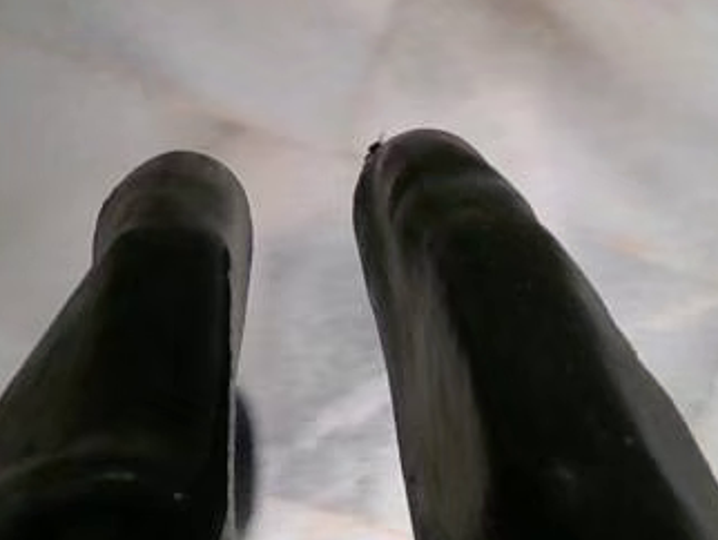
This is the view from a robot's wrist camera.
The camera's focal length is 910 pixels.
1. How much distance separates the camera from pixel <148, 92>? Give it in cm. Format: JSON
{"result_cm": 63.1}
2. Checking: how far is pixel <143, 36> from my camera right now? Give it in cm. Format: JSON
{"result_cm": 62.9}
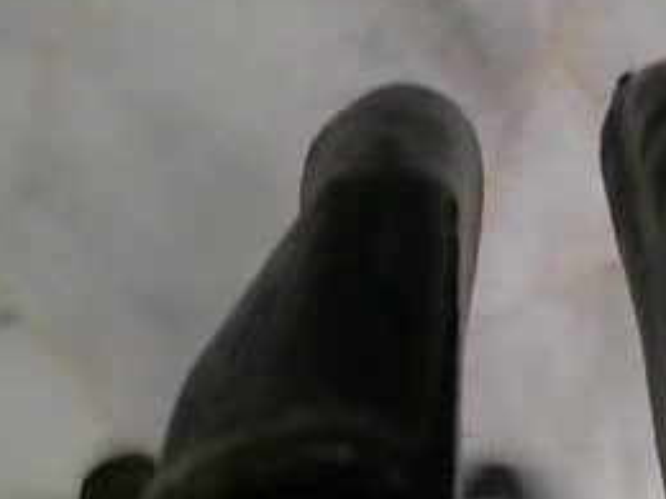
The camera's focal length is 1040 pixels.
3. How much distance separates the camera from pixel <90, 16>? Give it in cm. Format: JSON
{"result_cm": 70.7}
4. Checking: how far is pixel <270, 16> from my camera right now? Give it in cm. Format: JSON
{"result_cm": 67.9}
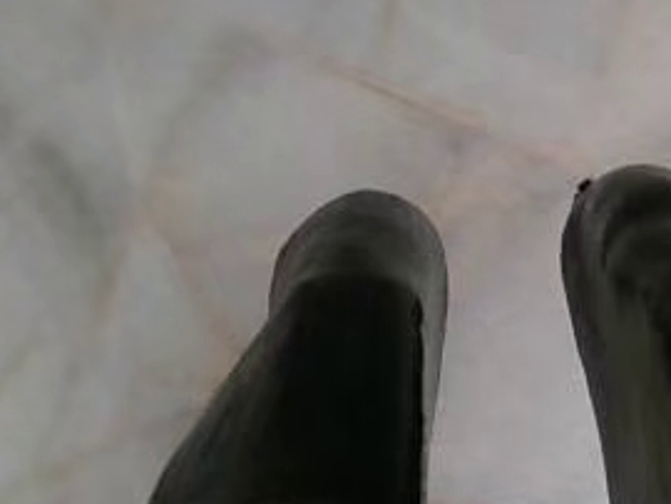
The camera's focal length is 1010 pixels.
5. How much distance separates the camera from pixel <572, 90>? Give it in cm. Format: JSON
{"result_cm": 65.0}
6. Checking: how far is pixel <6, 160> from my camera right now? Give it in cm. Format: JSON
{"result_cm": 73.5}
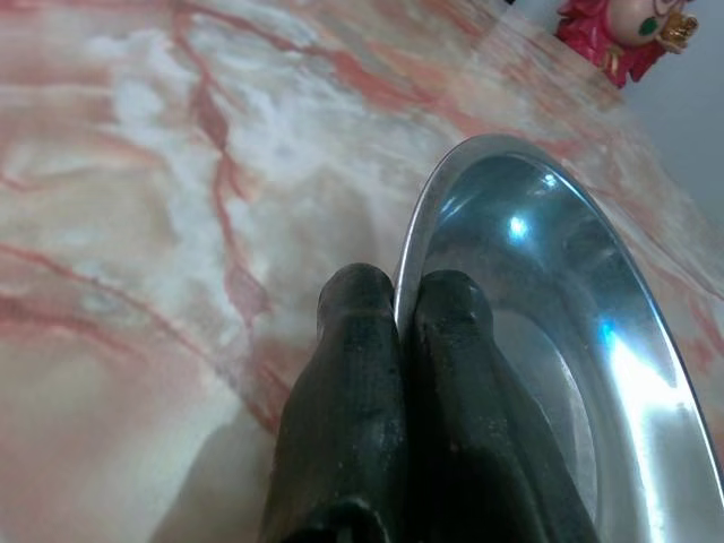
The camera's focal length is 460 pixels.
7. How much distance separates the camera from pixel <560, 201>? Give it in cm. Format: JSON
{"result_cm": 18.5}
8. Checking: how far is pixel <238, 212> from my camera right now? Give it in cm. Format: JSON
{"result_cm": 17.0}
